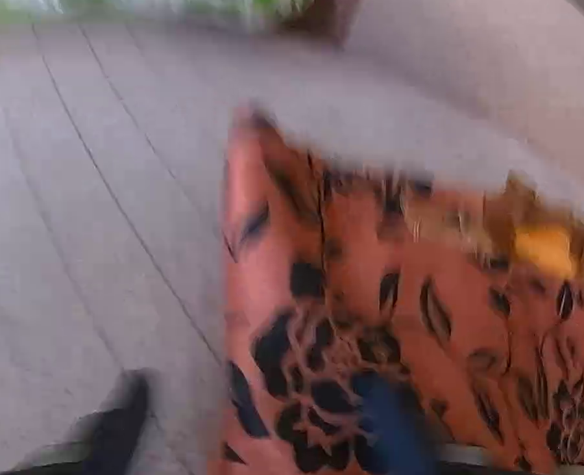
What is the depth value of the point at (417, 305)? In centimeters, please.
Approximately 17.9 cm.
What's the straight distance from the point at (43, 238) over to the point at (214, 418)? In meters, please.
Approximately 0.116 m.
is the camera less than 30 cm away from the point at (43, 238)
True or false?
True.
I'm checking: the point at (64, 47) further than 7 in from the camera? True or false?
True.
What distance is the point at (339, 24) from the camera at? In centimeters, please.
Approximately 36.0 cm.
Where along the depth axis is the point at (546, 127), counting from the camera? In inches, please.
Approximately 15.9 in.
